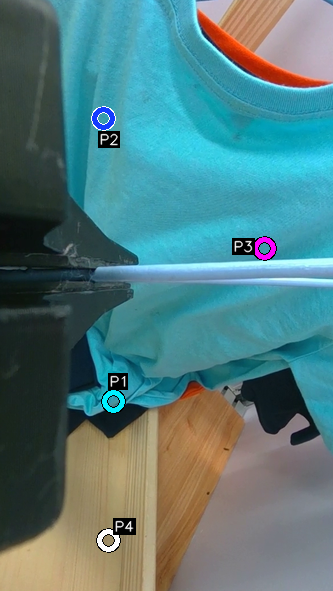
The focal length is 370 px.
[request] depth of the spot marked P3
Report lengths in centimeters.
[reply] around 24.3 centimetres
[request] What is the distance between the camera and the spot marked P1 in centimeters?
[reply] around 43.7 centimetres
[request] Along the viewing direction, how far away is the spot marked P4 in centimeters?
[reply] around 42.9 centimetres
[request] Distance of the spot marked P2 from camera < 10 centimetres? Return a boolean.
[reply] false
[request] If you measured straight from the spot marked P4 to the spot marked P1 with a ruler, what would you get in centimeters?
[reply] around 15.5 centimetres
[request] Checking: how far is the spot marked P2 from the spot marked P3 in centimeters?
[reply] around 13.6 centimetres
